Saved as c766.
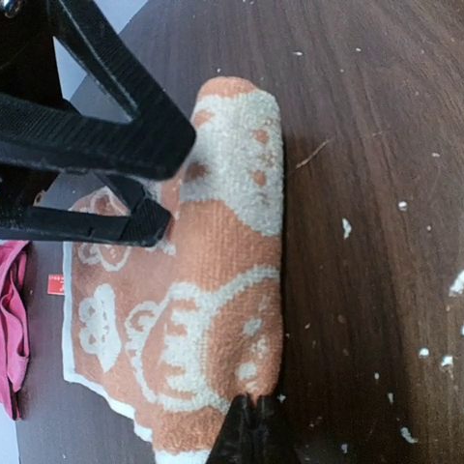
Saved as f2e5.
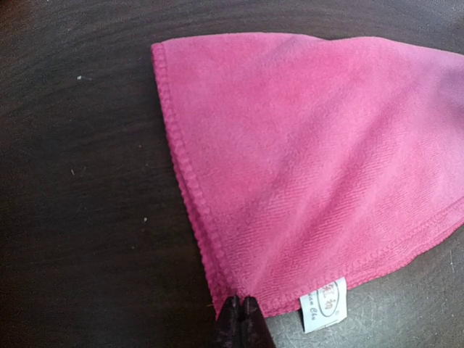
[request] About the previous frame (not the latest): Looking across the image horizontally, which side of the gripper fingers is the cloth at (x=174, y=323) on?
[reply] left
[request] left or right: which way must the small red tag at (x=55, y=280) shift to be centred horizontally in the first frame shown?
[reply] right
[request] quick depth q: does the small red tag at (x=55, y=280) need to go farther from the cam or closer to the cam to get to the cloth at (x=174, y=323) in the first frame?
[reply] closer
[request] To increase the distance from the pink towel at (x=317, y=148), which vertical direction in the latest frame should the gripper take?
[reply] down
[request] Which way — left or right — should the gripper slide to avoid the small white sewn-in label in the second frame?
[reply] left
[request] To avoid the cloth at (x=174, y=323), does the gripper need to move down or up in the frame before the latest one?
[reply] down
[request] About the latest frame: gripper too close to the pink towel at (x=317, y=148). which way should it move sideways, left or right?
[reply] left
